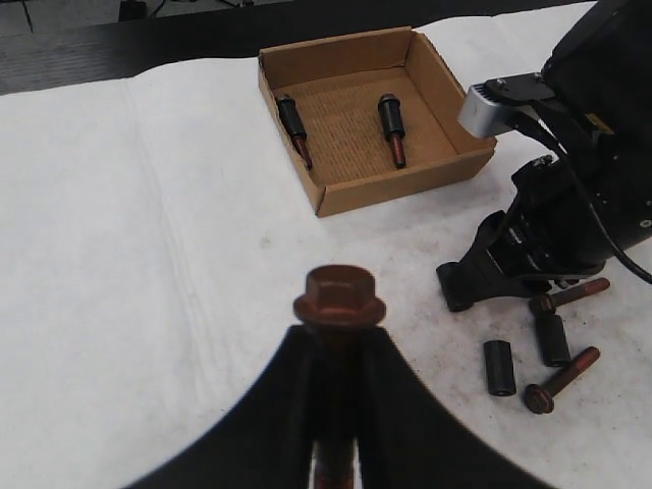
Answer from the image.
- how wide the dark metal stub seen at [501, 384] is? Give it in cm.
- 1.7 centimetres.
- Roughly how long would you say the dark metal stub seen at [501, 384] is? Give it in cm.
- 3.6 centimetres.
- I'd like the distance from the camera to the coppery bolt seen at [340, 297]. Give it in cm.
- 10.5 centimetres.
